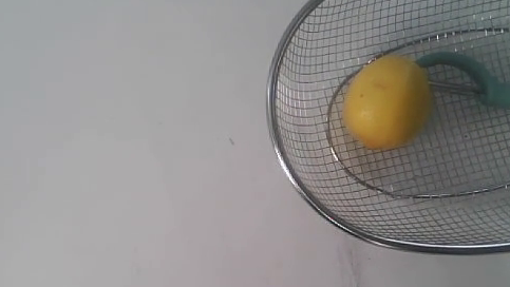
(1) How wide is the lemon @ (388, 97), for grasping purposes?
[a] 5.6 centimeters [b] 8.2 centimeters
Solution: a
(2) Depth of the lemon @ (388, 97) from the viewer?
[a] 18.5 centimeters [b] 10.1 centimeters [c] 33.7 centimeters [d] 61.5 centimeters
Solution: c
